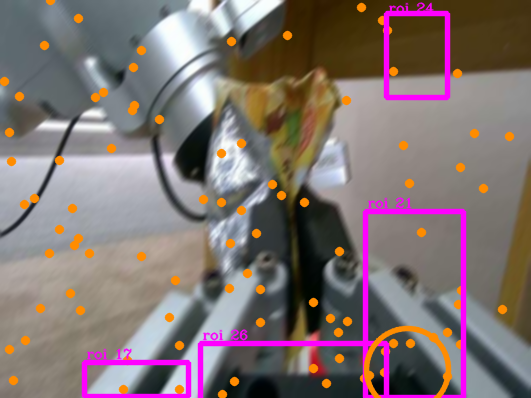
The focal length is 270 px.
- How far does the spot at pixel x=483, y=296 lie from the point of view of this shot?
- approx. 31.4 in
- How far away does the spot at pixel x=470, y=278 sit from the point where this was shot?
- approx. 32.3 in
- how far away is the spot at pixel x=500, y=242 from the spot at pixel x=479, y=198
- approx. 4.2 in
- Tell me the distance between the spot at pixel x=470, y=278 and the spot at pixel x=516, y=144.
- approx. 12.4 in
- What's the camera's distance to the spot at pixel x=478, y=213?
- approx. 31.1 in
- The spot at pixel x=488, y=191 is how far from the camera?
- approx. 30.2 in
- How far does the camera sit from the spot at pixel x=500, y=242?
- approx. 29.8 in
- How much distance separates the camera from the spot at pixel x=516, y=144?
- approx. 28.1 in
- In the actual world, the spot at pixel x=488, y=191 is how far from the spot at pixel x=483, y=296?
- approx. 9.5 in
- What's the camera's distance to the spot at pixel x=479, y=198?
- approx. 30.9 in
